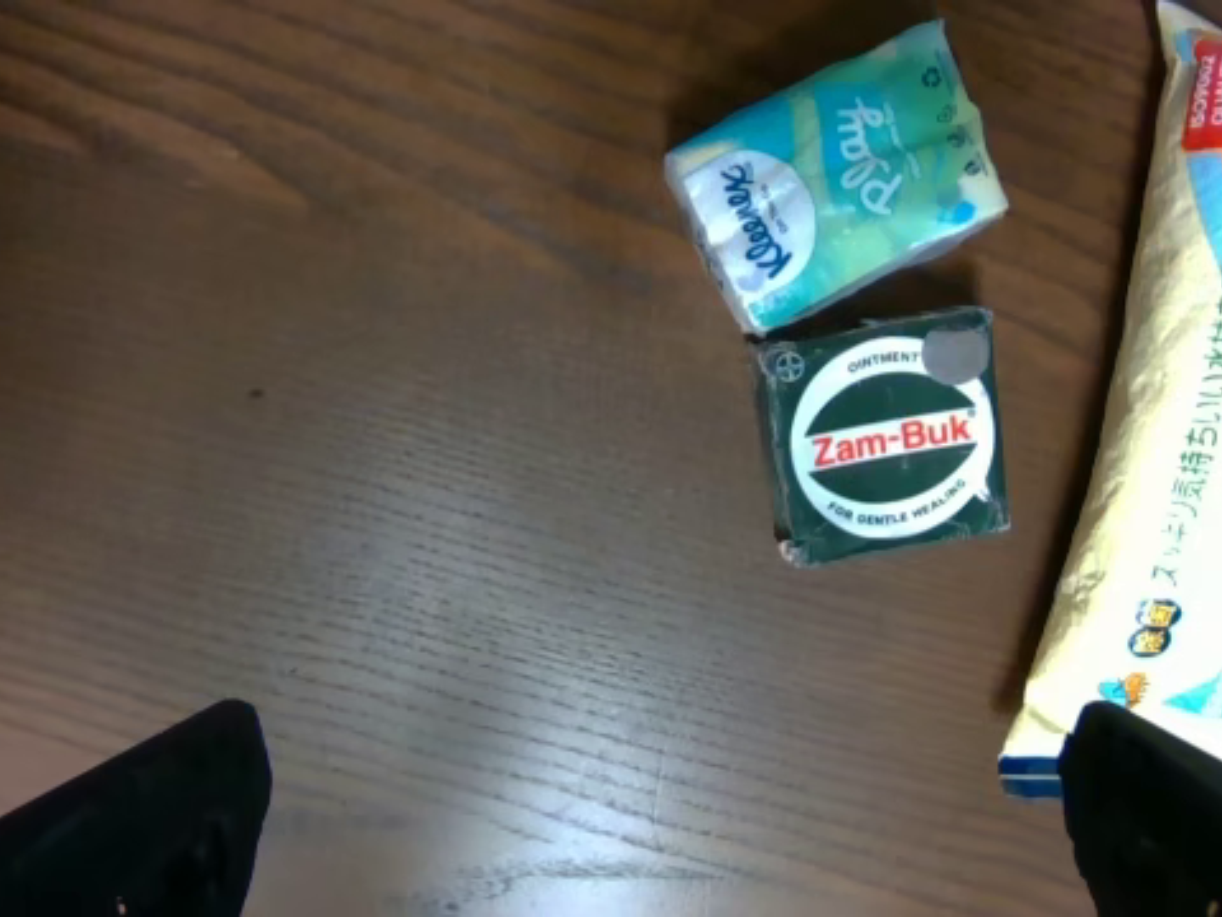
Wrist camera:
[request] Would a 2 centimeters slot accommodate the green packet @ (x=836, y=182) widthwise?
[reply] no
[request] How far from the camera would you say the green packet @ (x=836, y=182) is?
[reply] approximately 0.203 meters
